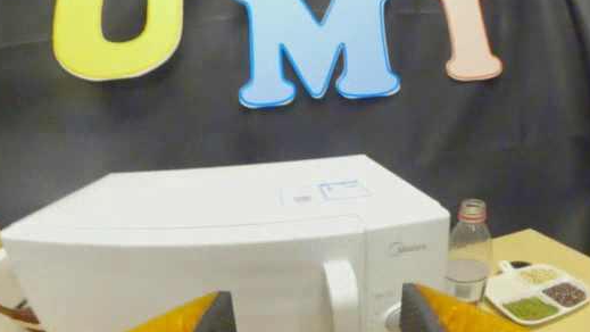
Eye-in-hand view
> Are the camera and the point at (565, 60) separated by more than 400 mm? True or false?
True
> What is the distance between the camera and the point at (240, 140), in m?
0.743 m
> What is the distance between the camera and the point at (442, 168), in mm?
806 mm
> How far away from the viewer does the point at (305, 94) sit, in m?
0.757 m
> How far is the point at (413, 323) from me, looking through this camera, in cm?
12.9 cm
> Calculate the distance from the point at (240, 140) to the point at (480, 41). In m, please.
0.659 m
